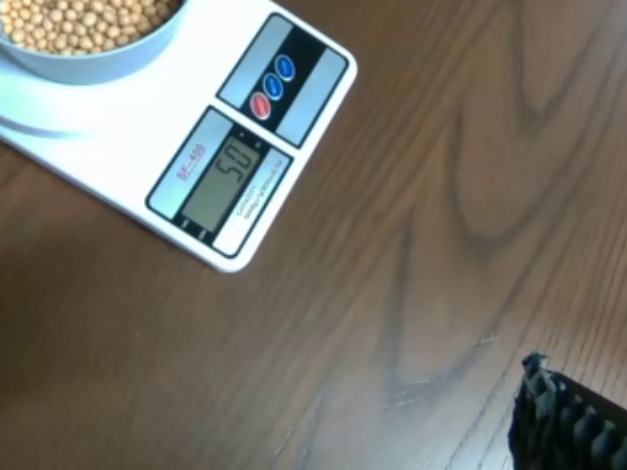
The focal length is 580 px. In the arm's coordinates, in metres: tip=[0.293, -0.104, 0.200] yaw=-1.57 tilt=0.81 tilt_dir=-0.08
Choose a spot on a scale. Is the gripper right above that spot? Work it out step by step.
Scale: at (262, 145)
Where the gripper would land: (210, 408)
Offset right in the picture: about 0.024 m
Offset up in the picture: about 0.137 m
Picture right, in the arm's axes = (cos(yaw), sin(yaw)) = (cos(-1.57), sin(-1.57)) = (0.001, -1.000)
Picture up, in the arm's axes = (-sin(yaw), cos(yaw)) = (1.000, 0.001)
Move = offset right * picture right + offset up * picture up = 0.024 * (0.001, -1.000) + 0.137 * (1.000, 0.001) = (0.137, -0.024) m
New position = tip + move = (0.293, -0.104) + (0.137, -0.024) = (0.430, -0.128) m
Length of the move = sqrt(0.137^2 + (-0.024)^2) = 0.139 m
Lined up (within 0.02 m)? 0.139 >= 0.02, so no
